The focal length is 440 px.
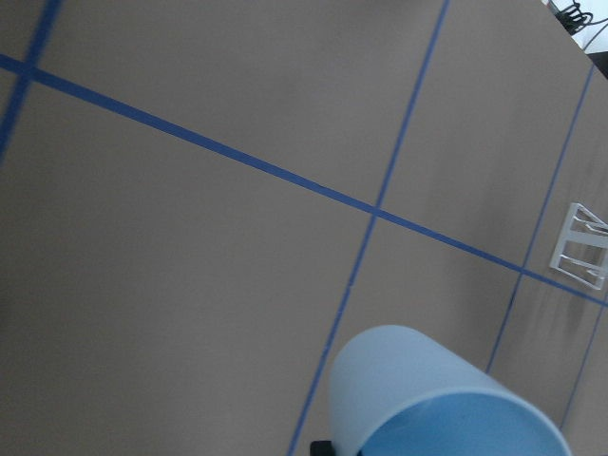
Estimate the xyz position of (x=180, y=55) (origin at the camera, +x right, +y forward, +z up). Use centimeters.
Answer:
(-11.3, 40.1, 15.9)

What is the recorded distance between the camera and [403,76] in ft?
1.82

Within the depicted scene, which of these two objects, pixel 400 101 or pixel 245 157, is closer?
pixel 245 157

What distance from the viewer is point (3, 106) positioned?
0.34 m

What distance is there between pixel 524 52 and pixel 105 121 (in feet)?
2.04

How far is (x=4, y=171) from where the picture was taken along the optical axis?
344 millimetres

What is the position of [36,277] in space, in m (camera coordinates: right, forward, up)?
(-0.224, 0.369, -0.040)

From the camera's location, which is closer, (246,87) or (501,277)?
(246,87)

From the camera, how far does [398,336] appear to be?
7.78 inches

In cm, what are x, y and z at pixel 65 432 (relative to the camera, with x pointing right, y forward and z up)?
(-22.0, 40.5, -18.6)

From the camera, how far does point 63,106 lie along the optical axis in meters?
0.36

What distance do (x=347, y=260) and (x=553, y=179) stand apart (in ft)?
1.58

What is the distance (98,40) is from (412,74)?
369 millimetres

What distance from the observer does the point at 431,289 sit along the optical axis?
664 mm

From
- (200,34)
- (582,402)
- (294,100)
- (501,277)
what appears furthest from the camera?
(582,402)

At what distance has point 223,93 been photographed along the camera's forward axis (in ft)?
1.41

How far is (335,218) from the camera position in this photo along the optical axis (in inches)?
21.10

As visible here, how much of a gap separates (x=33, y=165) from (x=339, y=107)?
1.031 ft

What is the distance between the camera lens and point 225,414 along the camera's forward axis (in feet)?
1.64

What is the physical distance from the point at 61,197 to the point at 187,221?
11.1 cm

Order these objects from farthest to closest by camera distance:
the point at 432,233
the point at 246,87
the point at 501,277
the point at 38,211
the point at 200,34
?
the point at 501,277 → the point at 432,233 → the point at 246,87 → the point at 200,34 → the point at 38,211

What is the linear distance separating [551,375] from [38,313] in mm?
982
